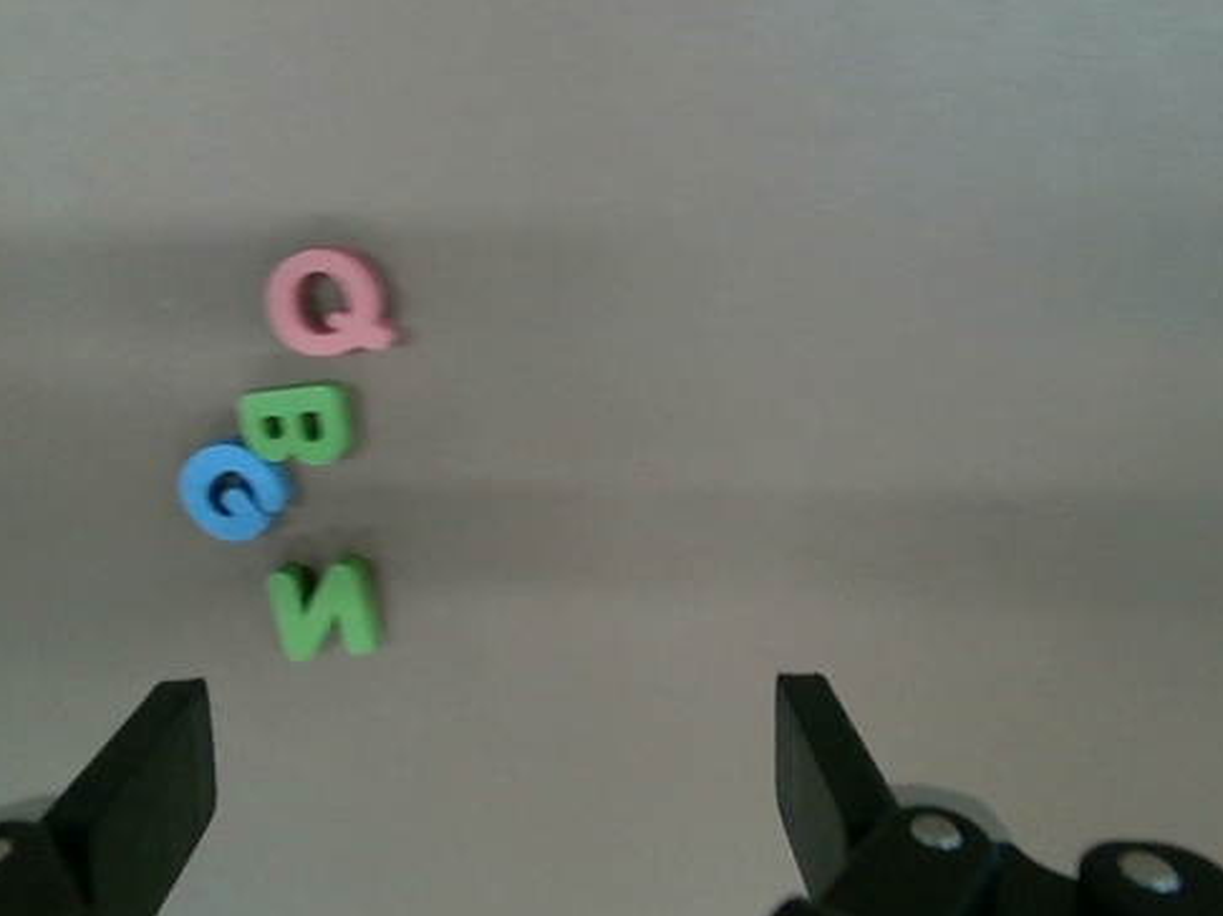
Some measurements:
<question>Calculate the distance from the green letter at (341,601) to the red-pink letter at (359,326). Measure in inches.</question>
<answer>They're about 3 in apart.</answer>
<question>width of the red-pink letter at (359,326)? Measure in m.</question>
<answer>I'd put it at 0.04 m.</answer>
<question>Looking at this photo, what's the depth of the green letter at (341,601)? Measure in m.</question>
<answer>About 0.30 m from the camera.</answer>
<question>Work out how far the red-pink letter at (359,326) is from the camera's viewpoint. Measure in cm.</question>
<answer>It's roughly 28 cm from the lens.</answer>
